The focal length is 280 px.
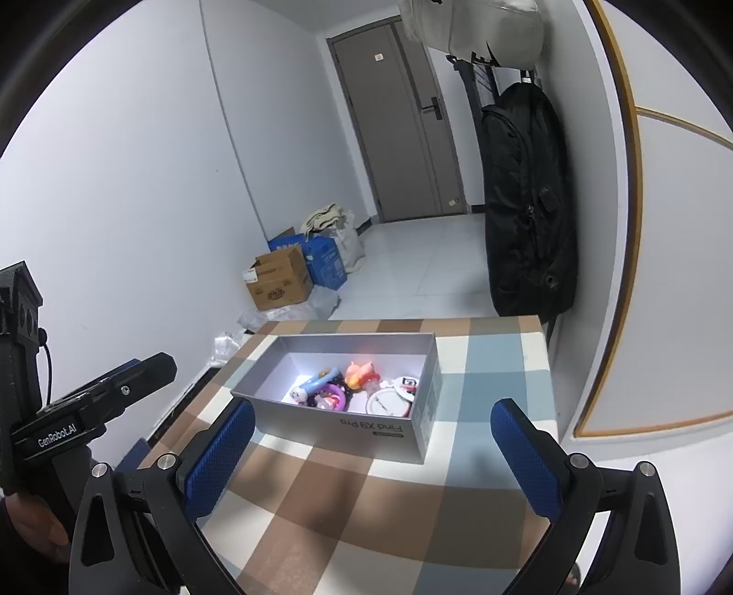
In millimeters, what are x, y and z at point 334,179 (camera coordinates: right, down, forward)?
(-319, -1095, 2032)

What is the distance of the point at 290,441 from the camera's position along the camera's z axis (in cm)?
25.4

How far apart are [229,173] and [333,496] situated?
1435 mm

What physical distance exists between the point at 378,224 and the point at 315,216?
48.10 inches

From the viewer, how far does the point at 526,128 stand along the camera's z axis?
30.1cm

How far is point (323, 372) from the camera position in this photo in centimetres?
31.4

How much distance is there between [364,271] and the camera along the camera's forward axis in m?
1.705

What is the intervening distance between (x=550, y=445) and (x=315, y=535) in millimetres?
187

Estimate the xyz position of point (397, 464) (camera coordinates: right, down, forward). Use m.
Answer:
(0.019, 0.119, 0.208)

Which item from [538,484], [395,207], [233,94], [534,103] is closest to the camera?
[538,484]

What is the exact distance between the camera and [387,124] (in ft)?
6.704

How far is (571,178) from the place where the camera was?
13.23 inches

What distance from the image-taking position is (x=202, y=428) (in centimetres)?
28.8

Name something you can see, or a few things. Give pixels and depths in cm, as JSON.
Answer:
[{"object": "blue tube charm", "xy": [315, 385], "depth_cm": 27.2}]

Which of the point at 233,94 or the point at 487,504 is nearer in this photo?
the point at 487,504

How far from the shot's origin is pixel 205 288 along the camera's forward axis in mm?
1067

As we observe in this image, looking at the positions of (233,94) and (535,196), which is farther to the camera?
(233,94)

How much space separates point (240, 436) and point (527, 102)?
522mm
